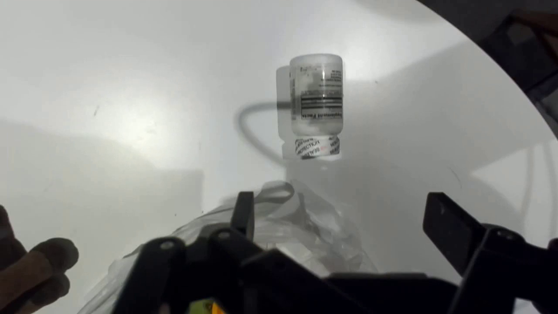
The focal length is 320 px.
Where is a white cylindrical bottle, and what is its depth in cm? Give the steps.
Position in the image: (316, 69)
Edge pixels: (315, 54), (318, 155)
Size in the image = √((318 - 315)² + (155 - 54)²) = 101 px
Actual size ≈ 8.6 cm
Depth = focal length × actual size / size in the image = 320 × 8.6 / 101 = 27.2 cm
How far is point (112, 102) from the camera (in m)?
0.29
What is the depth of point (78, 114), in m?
0.29
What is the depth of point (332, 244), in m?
0.28
